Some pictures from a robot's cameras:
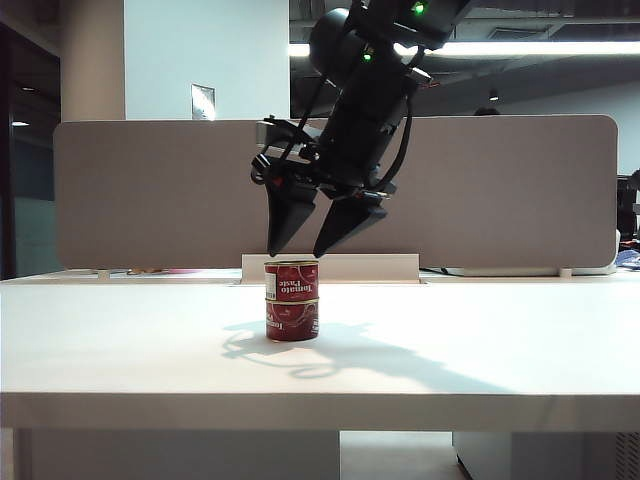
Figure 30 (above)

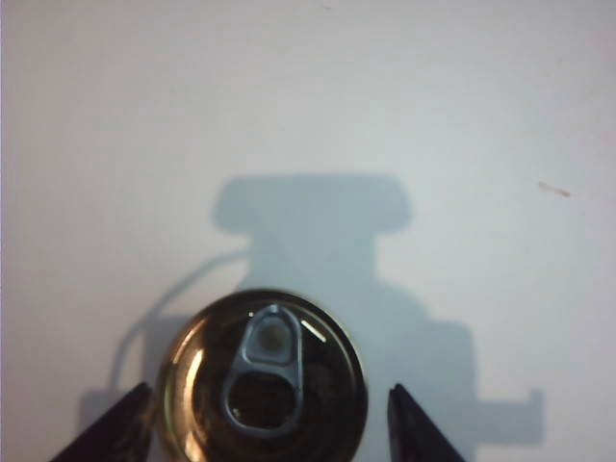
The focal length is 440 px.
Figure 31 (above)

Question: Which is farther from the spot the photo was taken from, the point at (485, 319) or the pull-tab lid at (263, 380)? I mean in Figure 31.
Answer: The point at (485, 319).

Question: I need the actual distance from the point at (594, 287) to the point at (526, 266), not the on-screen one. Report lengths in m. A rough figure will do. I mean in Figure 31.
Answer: 0.03 m.

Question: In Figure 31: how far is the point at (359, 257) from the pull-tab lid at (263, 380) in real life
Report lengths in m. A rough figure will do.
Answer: 0.09 m.

